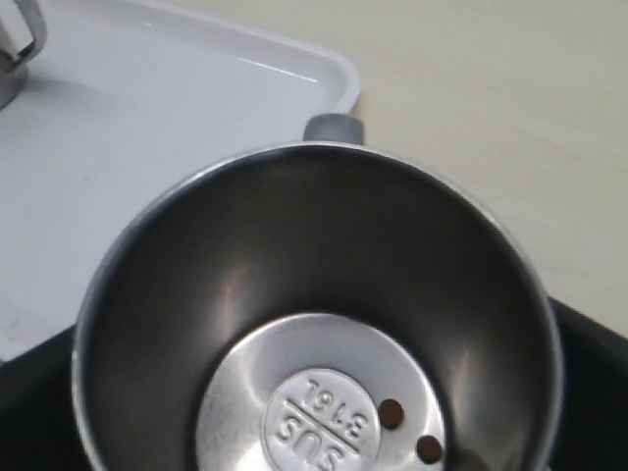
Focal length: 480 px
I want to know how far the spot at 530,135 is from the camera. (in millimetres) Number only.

234

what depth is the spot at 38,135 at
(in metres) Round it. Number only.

0.23

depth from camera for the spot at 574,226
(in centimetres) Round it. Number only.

20

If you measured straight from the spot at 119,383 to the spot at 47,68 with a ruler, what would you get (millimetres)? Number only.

236

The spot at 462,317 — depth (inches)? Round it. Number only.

4

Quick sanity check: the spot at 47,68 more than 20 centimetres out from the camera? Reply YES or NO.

YES

